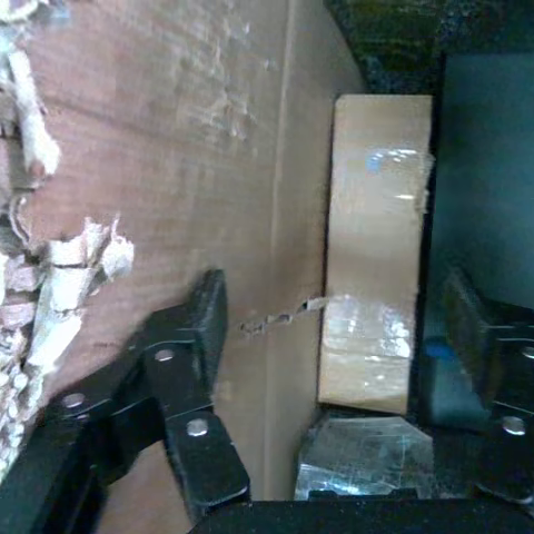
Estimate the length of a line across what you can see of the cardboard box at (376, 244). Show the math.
True span ≈ 18.1 cm
Opposite edges: (367, 409), (385, 96)
Span in the image = √((385 - 367)² + (409 - 96)²) = 314 px
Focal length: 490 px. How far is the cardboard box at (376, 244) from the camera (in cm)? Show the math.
Distance from the camera = focal length · true span / span in the image = 490 · 18.1 / 314 = 28.2 cm
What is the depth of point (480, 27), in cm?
26.1
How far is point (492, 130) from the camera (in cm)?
26.4
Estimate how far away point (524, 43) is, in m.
0.255
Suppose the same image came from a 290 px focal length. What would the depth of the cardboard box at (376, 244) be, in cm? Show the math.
Distance from the camera = focal length · true span / span in the image = 290 · 18.1 / 314 = 16.7 cm
